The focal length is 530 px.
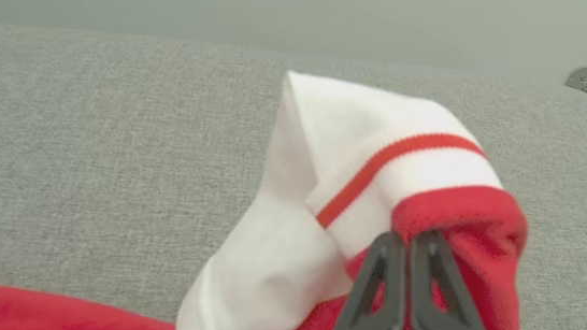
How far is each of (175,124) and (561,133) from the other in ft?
0.752

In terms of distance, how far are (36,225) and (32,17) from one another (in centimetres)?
50.6

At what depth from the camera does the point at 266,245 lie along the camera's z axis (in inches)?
5.45

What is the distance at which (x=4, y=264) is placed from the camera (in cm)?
19.7

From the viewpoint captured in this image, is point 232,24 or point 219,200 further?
point 232,24

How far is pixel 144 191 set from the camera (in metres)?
0.228

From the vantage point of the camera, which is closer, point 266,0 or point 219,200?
point 219,200

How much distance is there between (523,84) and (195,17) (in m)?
0.390

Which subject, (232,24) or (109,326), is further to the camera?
(232,24)

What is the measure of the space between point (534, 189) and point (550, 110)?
0.332 feet

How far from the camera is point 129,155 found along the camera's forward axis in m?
0.243

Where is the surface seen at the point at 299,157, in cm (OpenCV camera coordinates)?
(0.2, -0.2, 12.5)

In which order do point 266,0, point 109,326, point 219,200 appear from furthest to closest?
point 266,0 > point 219,200 > point 109,326

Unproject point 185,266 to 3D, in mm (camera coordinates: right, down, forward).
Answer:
(-39, 38, 203)

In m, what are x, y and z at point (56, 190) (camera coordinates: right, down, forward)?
(-0.090, 0.011, 0.224)

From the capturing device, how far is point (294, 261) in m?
0.133

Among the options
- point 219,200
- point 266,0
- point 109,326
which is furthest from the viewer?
point 266,0

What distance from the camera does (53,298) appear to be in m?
0.178

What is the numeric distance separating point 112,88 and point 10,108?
44 mm

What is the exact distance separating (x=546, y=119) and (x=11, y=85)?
297mm

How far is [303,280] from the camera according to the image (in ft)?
0.440

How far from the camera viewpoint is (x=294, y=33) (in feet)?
2.069

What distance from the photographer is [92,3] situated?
2.063ft
